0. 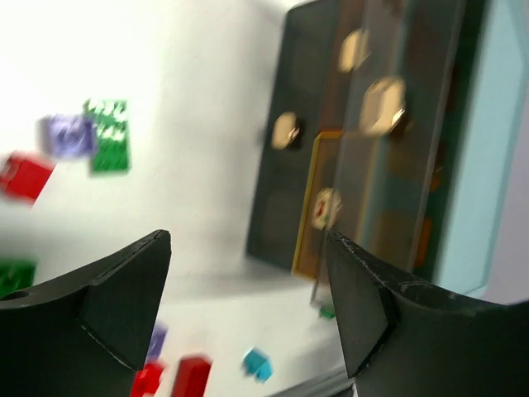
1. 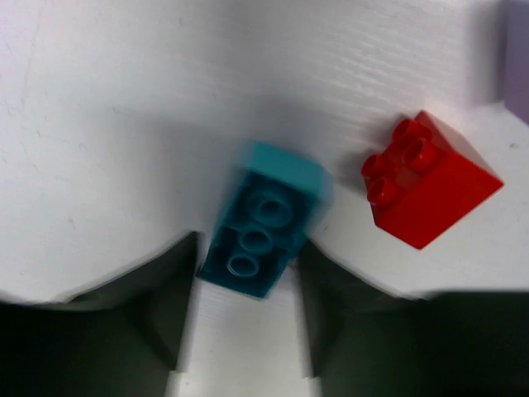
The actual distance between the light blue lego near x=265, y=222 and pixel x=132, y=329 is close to 6.6 centimetres.
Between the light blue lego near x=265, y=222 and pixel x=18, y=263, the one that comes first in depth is the light blue lego near x=265, y=222.
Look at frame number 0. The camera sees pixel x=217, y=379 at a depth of 43.8 centimetres.
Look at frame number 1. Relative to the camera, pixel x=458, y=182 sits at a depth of 9.0 centimetres.
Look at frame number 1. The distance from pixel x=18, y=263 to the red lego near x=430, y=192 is 22.1 centimetres.
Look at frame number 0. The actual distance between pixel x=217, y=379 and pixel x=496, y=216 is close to 43.5 centimetres.
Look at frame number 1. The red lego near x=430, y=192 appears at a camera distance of 9.3 centimetres.
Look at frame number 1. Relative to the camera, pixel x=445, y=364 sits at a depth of 3.2 centimetres.
